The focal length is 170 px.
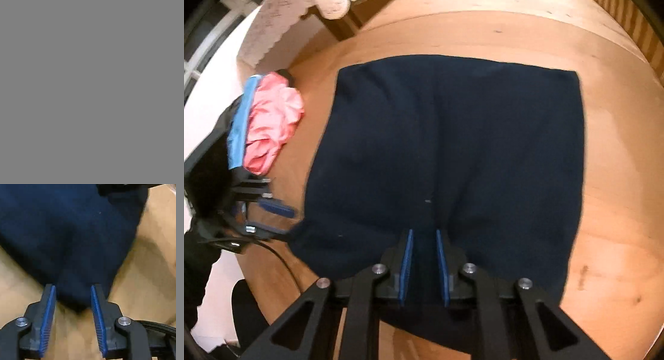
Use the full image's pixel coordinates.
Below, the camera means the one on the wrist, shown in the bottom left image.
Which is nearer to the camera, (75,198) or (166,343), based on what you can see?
(166,343)

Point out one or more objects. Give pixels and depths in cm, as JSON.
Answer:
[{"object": "folded dark navy cloth garment", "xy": [46, 197], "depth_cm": 16.4}]

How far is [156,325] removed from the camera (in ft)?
0.28

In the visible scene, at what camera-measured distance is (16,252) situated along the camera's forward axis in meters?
0.14

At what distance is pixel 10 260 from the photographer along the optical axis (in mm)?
141

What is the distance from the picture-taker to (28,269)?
14.6cm

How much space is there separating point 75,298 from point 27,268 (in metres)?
0.05

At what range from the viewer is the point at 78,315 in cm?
16.1

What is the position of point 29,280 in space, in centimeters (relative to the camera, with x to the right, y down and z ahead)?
(-5.2, 0.8, 14.6)

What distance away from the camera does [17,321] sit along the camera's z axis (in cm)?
7.8

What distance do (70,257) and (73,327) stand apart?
0.07 meters

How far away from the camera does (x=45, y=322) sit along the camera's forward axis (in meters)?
0.08

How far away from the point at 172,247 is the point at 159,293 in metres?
0.12

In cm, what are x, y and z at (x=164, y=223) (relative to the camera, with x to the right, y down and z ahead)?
(16.7, -9.7, 32.8)

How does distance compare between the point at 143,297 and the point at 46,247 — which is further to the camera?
the point at 143,297

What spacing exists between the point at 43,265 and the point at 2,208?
0.222ft

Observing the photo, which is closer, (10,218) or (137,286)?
(10,218)

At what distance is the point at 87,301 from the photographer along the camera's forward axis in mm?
156
